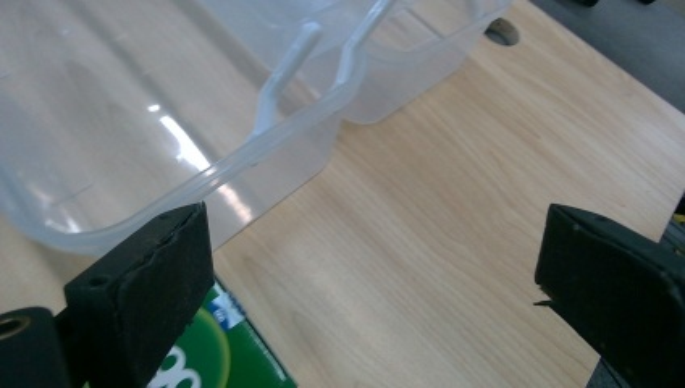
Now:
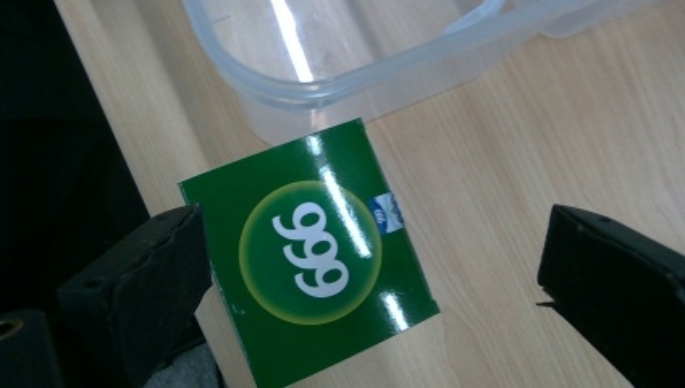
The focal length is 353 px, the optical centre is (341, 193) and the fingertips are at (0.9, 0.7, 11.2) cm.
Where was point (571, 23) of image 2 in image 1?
[379, 108]
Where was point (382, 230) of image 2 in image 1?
[224, 327]
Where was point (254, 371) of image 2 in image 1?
out of view
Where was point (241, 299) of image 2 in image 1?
out of view
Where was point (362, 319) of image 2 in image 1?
out of view
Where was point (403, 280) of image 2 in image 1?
[253, 369]
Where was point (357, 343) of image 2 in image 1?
out of view
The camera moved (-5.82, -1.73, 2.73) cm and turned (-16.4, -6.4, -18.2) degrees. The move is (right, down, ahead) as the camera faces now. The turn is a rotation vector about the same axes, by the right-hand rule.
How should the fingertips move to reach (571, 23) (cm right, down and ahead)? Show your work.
In image 1: (379, 108)
Lens distortion: small
Without the rotation = (379, 108) rotated by (16.4, 6.4, 18.2) degrees = (472, 14)
Disparity in x = 472 - 571 = -99 px
Pixels from centre = 472 - 341 = 131 px
Depth = (focal length * move right - pixels from centre * move ahead) / disparity = (353 * (-5.82) - 131 * 2.73) / (-99) = (-2054.46 - 357.63) / (-99) = -2412.09 / (-99) = 24.4 cm
Right of the camera ≈ 16.1 cm
Down from the camera ≈ -11.9 cm
Offset = (right, down, depth) - fingertips = (16.1, -11.9, 24.4) - (0.9, 0.7, 11.2) = (15.2, -12.6, 13.2) cm
Is that point where the fingertips would close? no
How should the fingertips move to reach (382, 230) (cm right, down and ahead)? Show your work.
In image 1: (224, 327)
Lens distortion: small
Without the rotation = (224, 327) rotated by (16.4, 6.4, 18.2) degrees = (253, 186)
Disparity in x = 253 - 382 = -129 px
Pixels from centre = 253 - 341 = -88 px
Depth = (focal length * move right - pixels from centre * move ahead) / disparity = (353 * (-5.82) - (-88) * 2.73) / (-129) = (-2054.46 - (-240.24)) / (-129) = -1814.22 / (-129) = 14.1 cm
Right of the camera = (x - centre x) * depth / focal length = (382 - 341) * 14.1 / 353 = 1.6 cm
Down from the camera = (y - centre y) * depth / focal length = (230 - 193) * 14.1 / 353 = 1.5 cm
Offset = (right, down, depth) - fingertips = (1.6, 1.5, 14.1) - (0.9, 0.7, 11.2) = (0.7, 0.8, 2.9) cm
Is that point where the fingertips would close? no
